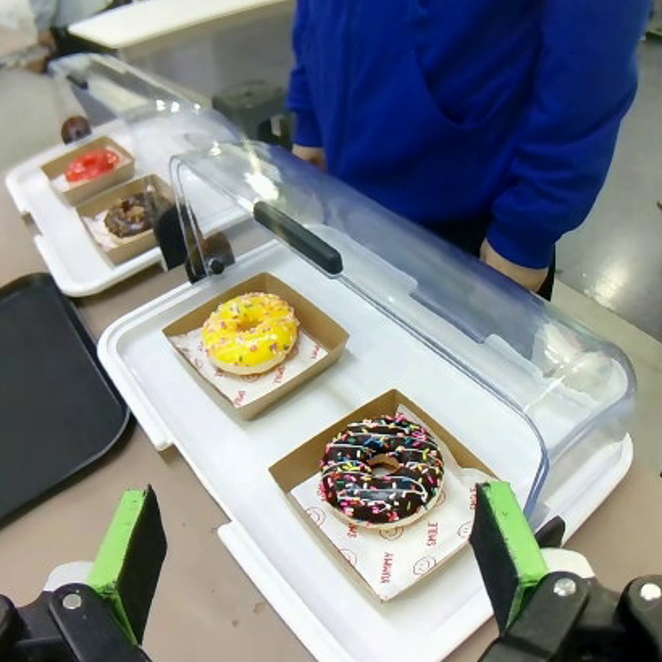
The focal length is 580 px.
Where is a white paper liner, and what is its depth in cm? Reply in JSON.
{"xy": [391, 559], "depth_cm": 40.4}
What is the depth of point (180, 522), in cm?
44.4
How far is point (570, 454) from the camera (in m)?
0.31
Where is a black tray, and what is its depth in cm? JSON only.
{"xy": [7, 402], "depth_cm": 54.2}
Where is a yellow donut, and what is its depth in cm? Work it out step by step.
Pixel: (251, 333)
Edges: (206, 353), (294, 315)
Apparent size = √((294 − 206)² + (353 − 315)²) = 96 px
True size ≈ 9.2 cm
Distance = focal length × true size ÷ apparent size = 580 × 9.2 ÷ 96 = 55.6 cm
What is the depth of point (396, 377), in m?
0.54
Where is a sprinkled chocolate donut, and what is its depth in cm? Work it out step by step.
Pixel: (394, 496)
Edges: (320, 470), (443, 470)
Apparent size = 443 − 320 = 123 px
True size ≈ 9.3 cm
Distance = focal length × true size ÷ apparent size = 580 × 9.3 ÷ 123 = 43.9 cm
